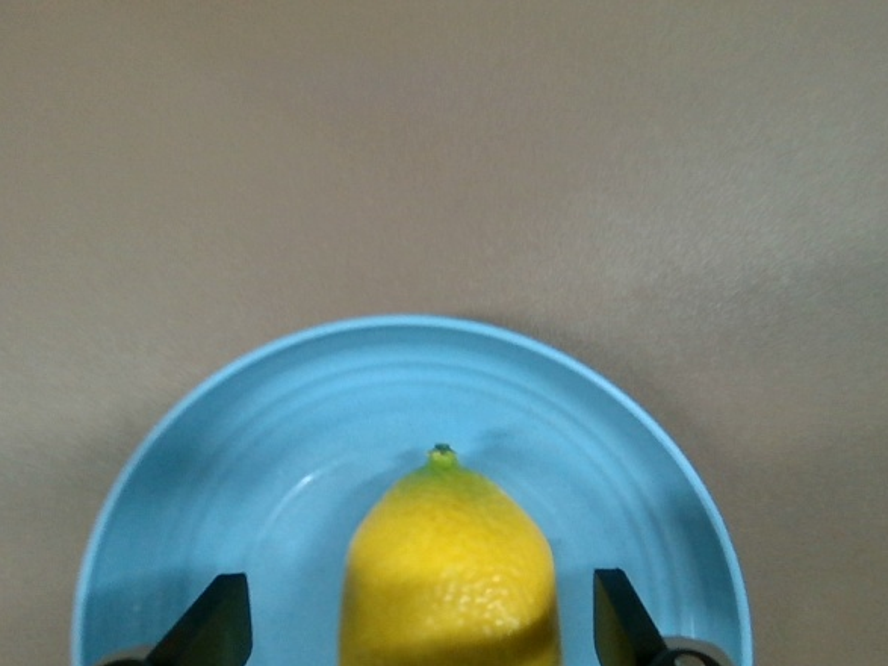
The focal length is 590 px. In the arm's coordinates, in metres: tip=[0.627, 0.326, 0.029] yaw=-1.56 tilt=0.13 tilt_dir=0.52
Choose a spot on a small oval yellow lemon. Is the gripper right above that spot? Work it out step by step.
Small oval yellow lemon: at (451, 598)
Where the gripper would land: (423, 578)
Error right in the picture ≈ 0.010 m
Error up in the picture ≈ 0.007 m, ignoring height (the point only appears below the landing spot because of the viewpoint)
Picture right, in the arm's axes = (cos(yaw), sin(yaw)) = (cos(-1.56), sin(-1.56)) = (0.011, -1.000)
Picture up, in the arm's axes = (-sin(yaw), cos(yaw)) = (1.000, 0.011)
Move = error right × picture right + error up × picture up = 0.010 × (0.011, -1.000) + 0.007 × (1.000, 0.011) = (0.007, -0.010) m
New position = tip + move = (0.627, 0.326) + (0.007, -0.010) = (0.634, 0.316) m
Length of the move = √(0.007² + (-0.010)²) = 0.012 m
Lined up (within 0.02 m)? 0.012 < 0.02, so yes
